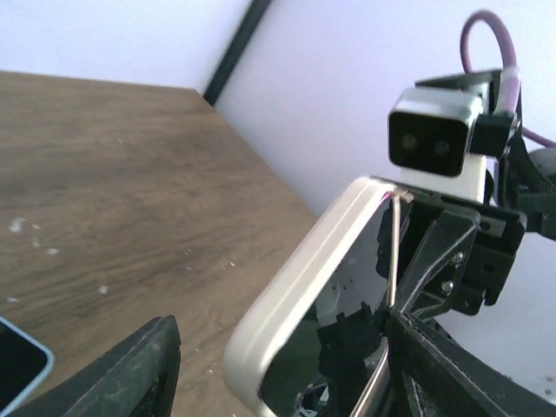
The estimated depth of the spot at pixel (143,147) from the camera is 564 millimeters.
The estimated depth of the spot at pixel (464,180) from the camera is 207 millimeters.
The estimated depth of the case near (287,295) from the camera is 80 millimeters.
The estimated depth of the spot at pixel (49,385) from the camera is 278 millimeters.
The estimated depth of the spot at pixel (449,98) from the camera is 178 millimeters.
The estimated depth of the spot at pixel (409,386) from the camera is 80 millimeters.
